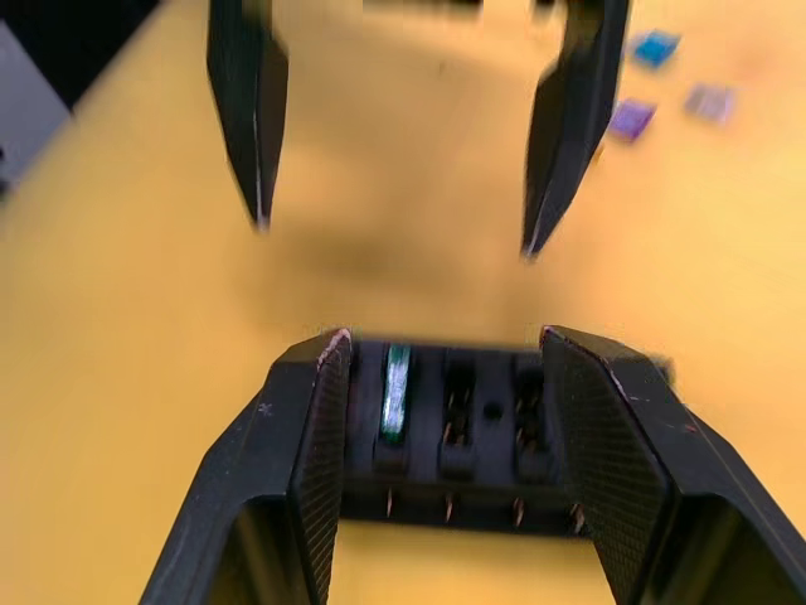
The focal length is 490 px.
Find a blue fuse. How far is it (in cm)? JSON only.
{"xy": [654, 48], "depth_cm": 21.6}
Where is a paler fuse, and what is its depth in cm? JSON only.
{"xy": [712, 102], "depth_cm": 21.0}
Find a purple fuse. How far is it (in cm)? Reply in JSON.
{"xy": [629, 120], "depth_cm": 19.4}
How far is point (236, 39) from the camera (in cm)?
11.5
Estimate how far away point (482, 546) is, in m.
0.129
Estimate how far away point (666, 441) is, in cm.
6.2
